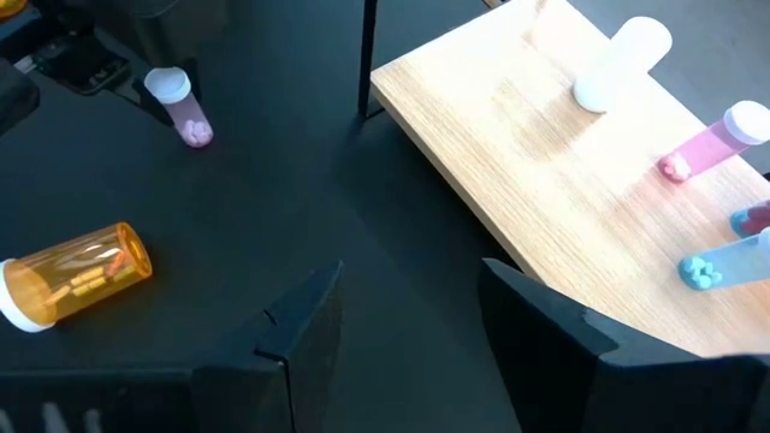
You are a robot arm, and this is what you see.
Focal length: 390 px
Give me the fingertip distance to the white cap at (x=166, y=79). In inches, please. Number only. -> 8.8
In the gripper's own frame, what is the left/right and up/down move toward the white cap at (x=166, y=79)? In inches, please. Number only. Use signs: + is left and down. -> (5.8, -1.9)
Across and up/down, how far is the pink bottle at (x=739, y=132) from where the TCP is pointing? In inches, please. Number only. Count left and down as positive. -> (-7.7, -0.8)
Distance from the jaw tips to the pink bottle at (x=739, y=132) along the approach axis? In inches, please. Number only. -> 5.2
